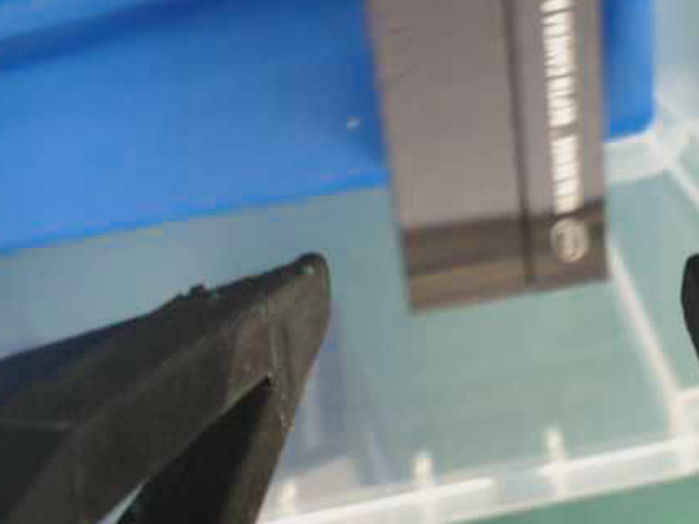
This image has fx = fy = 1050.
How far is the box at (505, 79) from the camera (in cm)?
23.8
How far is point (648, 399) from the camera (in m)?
0.249
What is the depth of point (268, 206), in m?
0.351
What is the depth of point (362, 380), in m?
0.289
